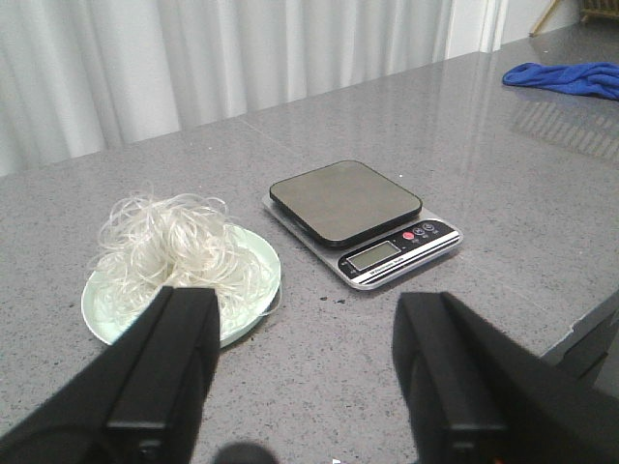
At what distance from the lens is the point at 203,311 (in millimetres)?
101

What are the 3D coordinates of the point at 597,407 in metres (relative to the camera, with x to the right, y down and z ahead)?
(0.041, 0.028, 0.069)

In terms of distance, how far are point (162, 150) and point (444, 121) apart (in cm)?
47.2

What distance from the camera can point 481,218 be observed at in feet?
1.849

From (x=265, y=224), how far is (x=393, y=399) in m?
0.264

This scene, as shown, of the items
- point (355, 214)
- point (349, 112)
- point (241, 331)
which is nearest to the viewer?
point (241, 331)

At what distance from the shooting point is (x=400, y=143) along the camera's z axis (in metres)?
0.747

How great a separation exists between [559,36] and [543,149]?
786 millimetres

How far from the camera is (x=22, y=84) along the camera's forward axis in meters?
0.685

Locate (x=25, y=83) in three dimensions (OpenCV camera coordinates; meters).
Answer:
(-0.407, -0.182, 0.685)

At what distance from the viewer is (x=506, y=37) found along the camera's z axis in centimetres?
128.3

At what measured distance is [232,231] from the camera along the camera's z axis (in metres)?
0.516

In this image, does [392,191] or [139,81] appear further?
[139,81]

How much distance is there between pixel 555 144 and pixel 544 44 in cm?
64.9

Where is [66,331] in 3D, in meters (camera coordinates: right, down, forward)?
(-0.220, 0.109, 0.431)

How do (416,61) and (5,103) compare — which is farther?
(416,61)

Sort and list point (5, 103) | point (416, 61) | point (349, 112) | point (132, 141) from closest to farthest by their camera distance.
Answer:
point (5, 103) → point (132, 141) → point (349, 112) → point (416, 61)

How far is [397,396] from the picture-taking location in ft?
1.198

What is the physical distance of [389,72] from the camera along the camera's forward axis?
1.053 m

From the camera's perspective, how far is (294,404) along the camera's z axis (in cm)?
36.2

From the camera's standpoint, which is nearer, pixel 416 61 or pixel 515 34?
pixel 416 61

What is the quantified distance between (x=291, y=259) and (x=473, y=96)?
1.949 ft

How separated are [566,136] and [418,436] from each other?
30.57 inches
